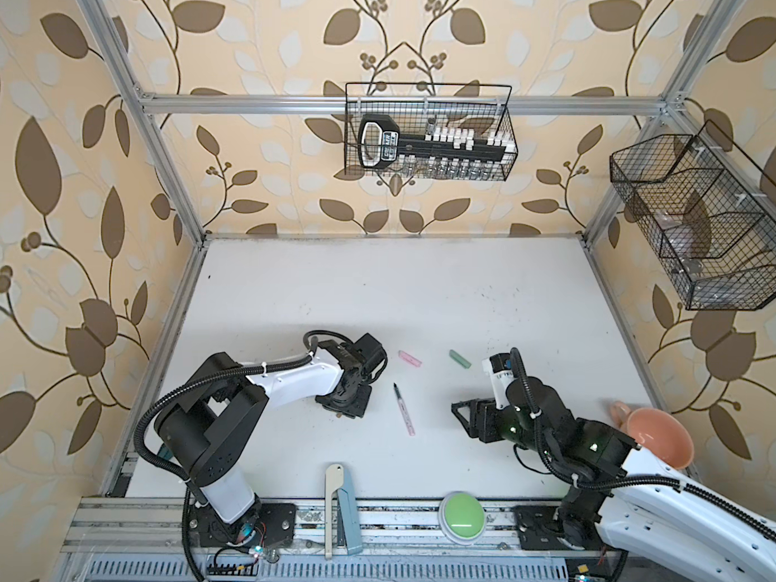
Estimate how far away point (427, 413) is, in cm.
87.7
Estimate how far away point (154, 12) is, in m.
0.81
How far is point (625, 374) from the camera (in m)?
0.96
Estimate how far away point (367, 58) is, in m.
0.87
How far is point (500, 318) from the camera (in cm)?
105.4
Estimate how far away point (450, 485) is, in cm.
80.2
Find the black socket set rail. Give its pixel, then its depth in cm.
(381, 142), 84.7 cm
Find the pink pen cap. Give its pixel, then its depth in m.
(408, 357), 0.966 m
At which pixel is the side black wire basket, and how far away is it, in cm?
(719, 227), 76.2 cm
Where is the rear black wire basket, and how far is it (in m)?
(393, 132), 0.825 m
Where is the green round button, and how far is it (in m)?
(461, 519), 0.741 m
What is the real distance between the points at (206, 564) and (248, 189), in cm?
85.3
